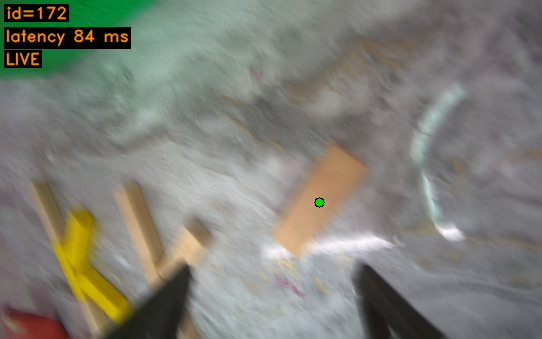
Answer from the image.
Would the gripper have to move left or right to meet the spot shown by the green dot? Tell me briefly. My answer: right.
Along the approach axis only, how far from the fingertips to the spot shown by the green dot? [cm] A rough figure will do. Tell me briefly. It's 3 cm.
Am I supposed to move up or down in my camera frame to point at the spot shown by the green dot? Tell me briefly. Up from the camera's view.
